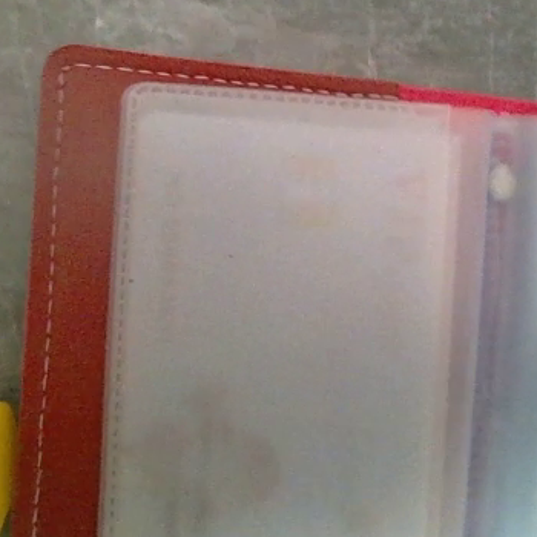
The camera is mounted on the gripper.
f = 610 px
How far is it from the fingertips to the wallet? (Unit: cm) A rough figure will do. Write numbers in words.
two centimetres
